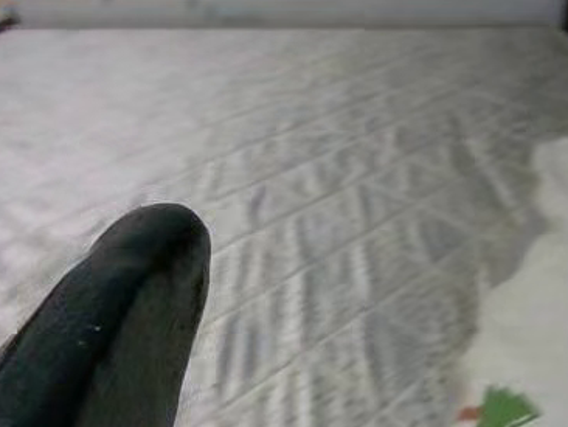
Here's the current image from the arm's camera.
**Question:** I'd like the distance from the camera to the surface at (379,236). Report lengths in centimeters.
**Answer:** 77.7 cm

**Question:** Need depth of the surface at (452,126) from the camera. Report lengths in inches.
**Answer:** 39.9 in

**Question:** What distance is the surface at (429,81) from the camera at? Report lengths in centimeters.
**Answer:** 117.1 cm

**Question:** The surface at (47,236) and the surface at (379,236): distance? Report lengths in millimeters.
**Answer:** 406 mm

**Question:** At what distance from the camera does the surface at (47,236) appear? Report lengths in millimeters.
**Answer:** 820 mm

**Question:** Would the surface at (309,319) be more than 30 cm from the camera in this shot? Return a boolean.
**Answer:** True

